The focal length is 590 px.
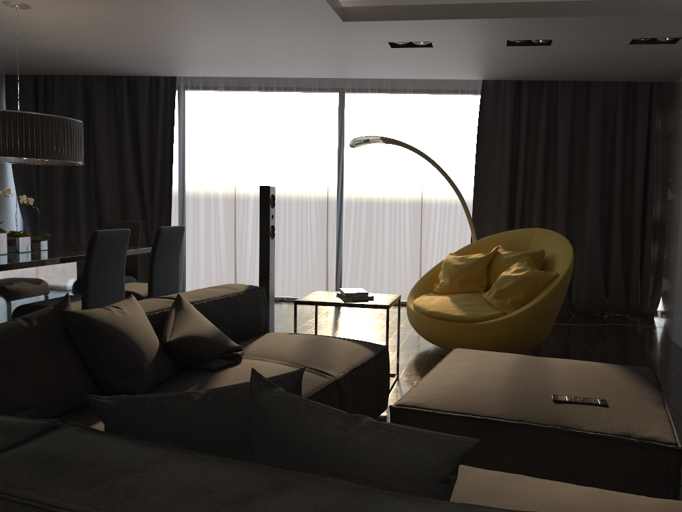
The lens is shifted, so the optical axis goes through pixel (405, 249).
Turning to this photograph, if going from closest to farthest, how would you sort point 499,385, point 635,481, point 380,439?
point 380,439
point 635,481
point 499,385

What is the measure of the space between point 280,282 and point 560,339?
3341 mm

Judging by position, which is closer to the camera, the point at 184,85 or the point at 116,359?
the point at 116,359

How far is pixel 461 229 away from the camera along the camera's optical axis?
6777 millimetres

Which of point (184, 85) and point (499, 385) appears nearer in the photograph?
point (499, 385)

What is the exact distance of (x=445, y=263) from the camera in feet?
16.7

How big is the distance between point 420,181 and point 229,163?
2252 millimetres

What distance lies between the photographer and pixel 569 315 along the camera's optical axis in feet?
21.3

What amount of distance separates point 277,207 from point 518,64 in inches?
124

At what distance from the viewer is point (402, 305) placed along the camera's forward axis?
272 inches

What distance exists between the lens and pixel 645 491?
1996 mm

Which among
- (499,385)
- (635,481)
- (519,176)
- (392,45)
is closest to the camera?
(635,481)

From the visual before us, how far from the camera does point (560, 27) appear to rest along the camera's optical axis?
14.1ft

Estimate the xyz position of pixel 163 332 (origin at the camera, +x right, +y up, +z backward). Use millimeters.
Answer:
(-1030, -349, -2494)

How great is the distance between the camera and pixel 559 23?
4206 mm

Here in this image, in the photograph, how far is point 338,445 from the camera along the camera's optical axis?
3.62ft

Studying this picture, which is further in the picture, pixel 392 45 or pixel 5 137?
pixel 392 45

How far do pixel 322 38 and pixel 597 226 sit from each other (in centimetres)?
347

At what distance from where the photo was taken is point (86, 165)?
6751mm

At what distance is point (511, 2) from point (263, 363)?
304cm

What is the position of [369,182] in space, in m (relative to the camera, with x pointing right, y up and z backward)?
(-0.42, 0.79, -6.80)

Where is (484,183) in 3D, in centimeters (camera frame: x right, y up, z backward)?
(86, 72, -637)

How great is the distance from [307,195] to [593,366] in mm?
4700
